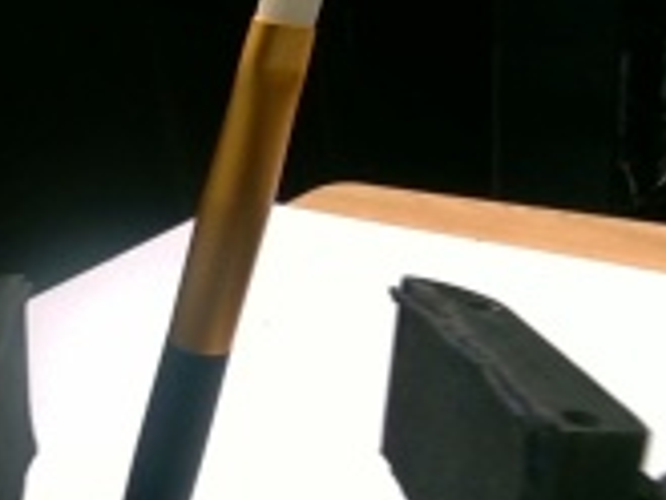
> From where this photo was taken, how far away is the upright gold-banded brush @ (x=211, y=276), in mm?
94
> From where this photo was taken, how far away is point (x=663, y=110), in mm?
1924
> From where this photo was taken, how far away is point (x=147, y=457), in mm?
100
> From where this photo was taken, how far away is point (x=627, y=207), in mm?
1832
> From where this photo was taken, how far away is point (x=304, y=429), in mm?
375
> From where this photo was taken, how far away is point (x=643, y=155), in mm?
1891
